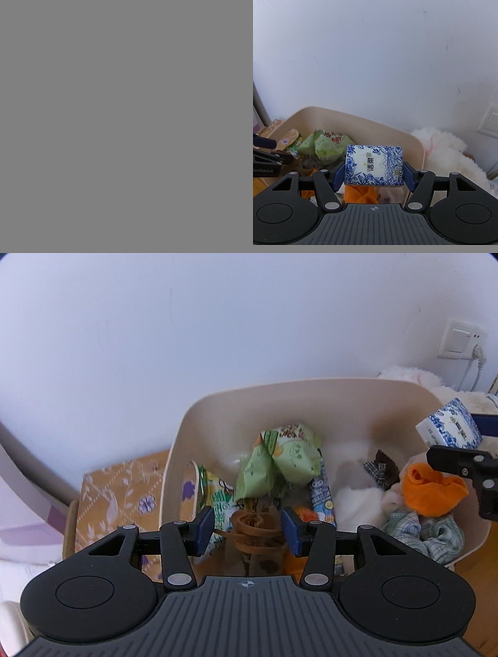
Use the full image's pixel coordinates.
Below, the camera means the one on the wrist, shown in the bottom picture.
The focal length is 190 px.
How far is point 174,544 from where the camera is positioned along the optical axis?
7.5 centimetres

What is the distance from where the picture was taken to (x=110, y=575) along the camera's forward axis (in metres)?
0.047

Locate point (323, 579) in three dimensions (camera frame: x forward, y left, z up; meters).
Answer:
(0.054, -0.026, -0.042)

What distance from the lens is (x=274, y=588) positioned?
0.052 m

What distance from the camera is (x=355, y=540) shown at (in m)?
0.080

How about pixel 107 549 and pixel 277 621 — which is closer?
pixel 277 621

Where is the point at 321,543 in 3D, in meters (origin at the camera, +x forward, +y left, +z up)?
(0.076, -0.033, -0.038)

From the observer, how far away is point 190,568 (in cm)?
6.1

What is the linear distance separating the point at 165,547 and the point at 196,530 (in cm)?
2.5

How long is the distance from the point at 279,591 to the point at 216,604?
0.021 meters

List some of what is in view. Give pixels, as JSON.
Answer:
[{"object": "beige plastic bin", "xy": [249, 393]}, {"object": "floral patterned box", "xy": [121, 498]}, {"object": "orange cloth", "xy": [433, 489]}]

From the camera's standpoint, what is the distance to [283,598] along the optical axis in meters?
0.048

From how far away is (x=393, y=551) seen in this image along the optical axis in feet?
0.208

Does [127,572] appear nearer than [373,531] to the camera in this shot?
Yes

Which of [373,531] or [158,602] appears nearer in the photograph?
[158,602]

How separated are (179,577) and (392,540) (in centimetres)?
9.5

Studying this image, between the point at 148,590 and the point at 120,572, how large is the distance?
0.051 feet

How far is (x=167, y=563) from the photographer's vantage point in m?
0.062
